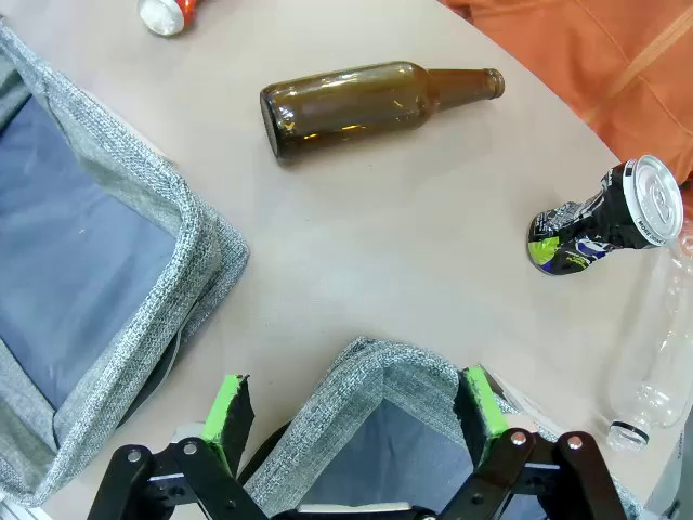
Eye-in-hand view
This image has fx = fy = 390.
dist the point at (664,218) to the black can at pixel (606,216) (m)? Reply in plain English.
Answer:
Roughly 0.039 metres in a straight line.
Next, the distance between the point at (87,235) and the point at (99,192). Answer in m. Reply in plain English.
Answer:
~0.034 metres
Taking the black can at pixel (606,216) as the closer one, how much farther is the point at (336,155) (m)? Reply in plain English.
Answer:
Around 0.080 metres, I think.
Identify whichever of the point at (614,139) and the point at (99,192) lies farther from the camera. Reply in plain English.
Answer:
The point at (614,139).
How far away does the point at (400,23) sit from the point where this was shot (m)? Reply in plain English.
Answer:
Approximately 0.318 metres.
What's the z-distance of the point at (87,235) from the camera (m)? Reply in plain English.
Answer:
That's 0.241 metres.
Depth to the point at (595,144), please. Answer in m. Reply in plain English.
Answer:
Looks like 0.331 metres.
